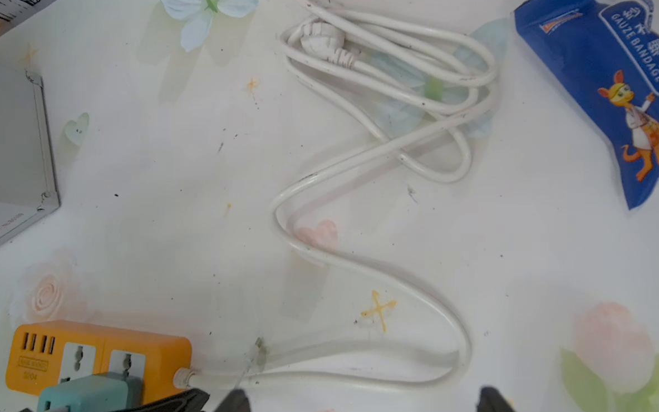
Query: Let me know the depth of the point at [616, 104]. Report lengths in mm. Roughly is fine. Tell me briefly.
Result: It's roughly 208mm from the lens.
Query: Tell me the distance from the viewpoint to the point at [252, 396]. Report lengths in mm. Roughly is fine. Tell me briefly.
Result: It's about 296mm away.
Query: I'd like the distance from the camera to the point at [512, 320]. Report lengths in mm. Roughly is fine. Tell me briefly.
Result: Estimated at 236mm.
